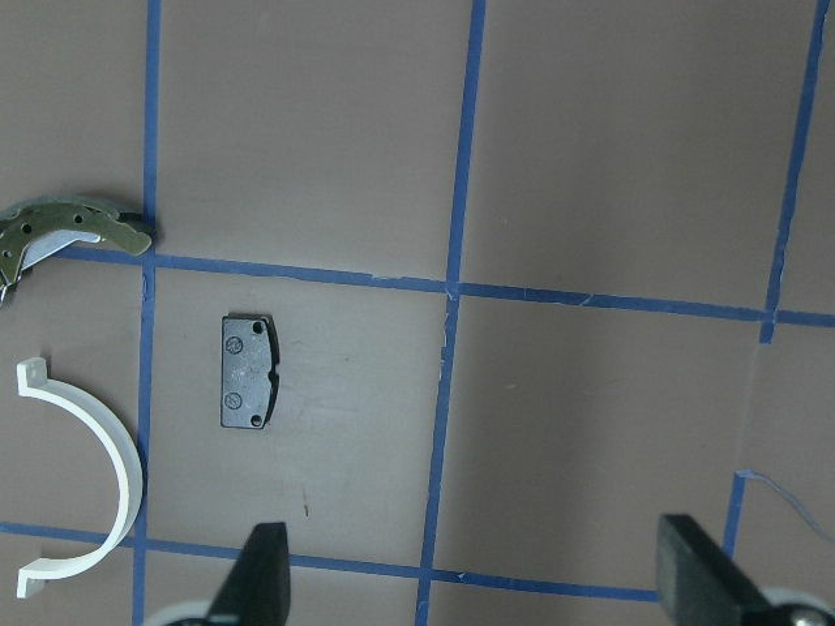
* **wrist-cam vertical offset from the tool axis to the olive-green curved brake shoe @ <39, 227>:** 90 millimeters up
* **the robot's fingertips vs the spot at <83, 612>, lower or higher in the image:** higher
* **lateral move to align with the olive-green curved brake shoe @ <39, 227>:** 302 millimeters to the left
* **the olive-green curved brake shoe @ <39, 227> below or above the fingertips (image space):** above
